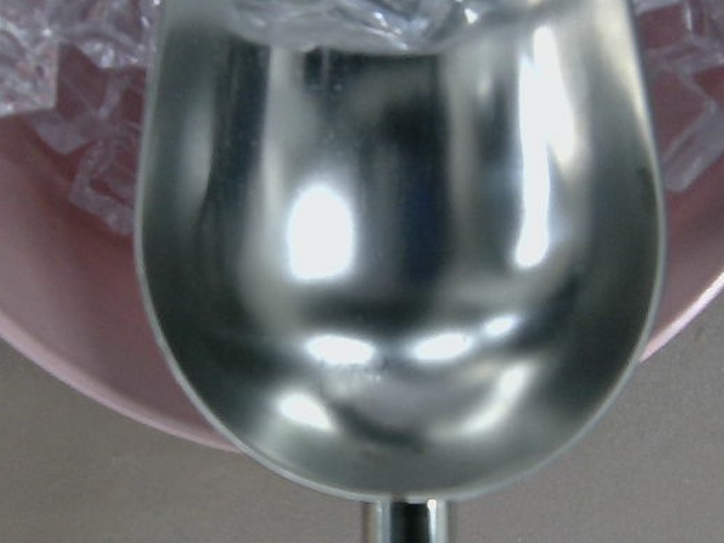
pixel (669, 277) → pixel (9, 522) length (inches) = 8.7
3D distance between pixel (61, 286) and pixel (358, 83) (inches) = 3.0
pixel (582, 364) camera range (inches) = 4.9
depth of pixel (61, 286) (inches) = 5.3
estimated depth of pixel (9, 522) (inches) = 8.6
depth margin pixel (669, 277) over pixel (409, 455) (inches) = 1.2
